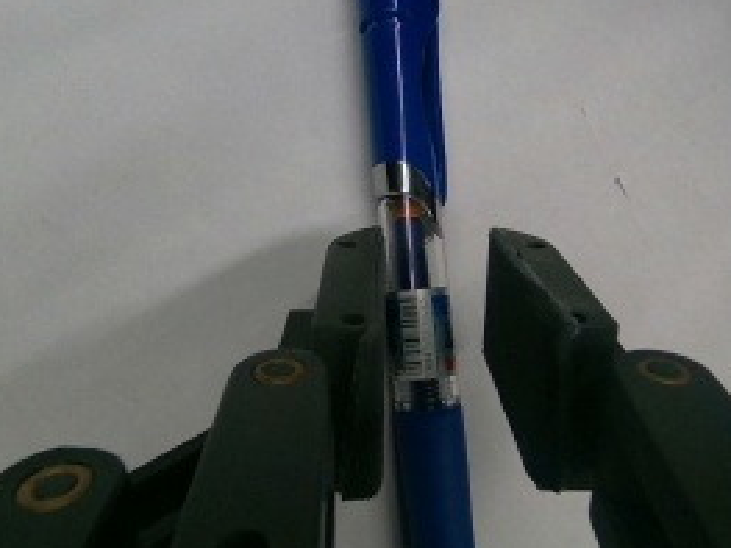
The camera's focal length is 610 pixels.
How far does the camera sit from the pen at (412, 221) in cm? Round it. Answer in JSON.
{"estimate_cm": 10}
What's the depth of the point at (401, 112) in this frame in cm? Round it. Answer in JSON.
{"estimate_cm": 10}
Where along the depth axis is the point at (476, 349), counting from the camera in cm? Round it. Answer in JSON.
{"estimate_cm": 11}
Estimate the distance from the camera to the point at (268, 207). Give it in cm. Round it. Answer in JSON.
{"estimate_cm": 11}
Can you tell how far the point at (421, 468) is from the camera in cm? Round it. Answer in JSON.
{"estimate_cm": 9}
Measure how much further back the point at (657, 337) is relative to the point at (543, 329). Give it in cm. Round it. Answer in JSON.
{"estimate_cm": 6}
